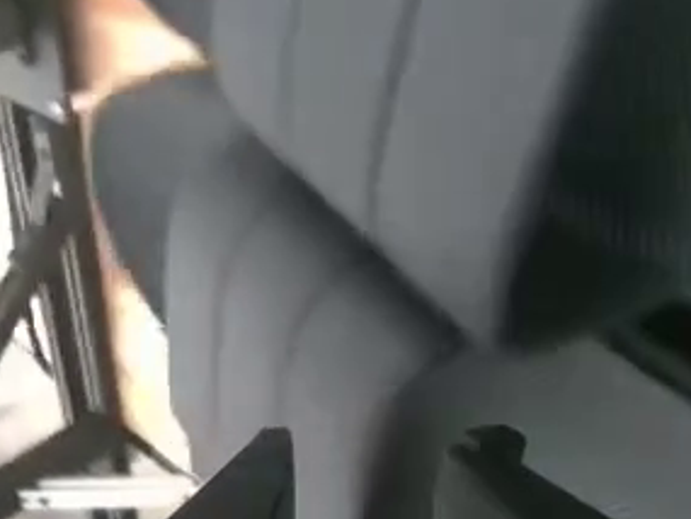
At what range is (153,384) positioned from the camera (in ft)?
1.97

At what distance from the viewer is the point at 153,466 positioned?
656mm

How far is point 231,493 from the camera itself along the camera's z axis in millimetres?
81

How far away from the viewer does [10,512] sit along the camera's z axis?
59.3 cm

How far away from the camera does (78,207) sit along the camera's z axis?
0.54 meters

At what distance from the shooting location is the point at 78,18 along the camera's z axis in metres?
0.46

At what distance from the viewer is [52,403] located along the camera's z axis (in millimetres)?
654

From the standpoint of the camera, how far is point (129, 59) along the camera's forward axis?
1.475 feet

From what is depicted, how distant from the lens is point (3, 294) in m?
0.53

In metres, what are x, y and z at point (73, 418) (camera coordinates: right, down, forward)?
(-0.234, 0.136, 0.655)
